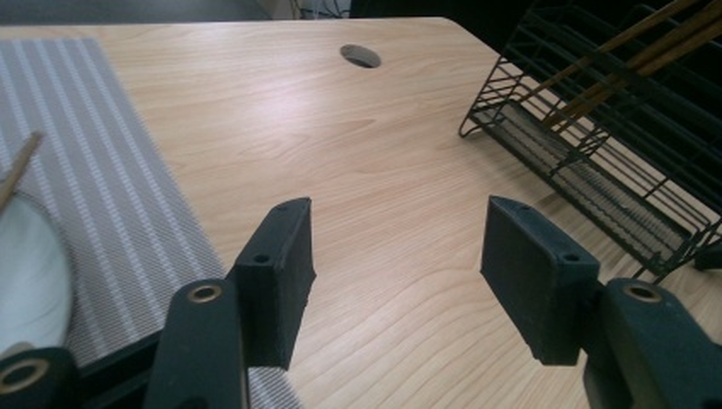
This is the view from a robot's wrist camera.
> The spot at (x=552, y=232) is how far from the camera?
I'd estimate 8.2 centimeters.
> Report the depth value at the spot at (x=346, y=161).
29.8 centimeters.
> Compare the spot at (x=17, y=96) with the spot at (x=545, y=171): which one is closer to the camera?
The spot at (x=17, y=96) is closer.
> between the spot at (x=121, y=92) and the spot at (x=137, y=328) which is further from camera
Looks like the spot at (x=121, y=92).
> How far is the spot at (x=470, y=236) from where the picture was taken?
Its depth is about 28.1 centimeters.
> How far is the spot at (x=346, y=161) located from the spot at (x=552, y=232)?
Approximately 22.7 centimeters.
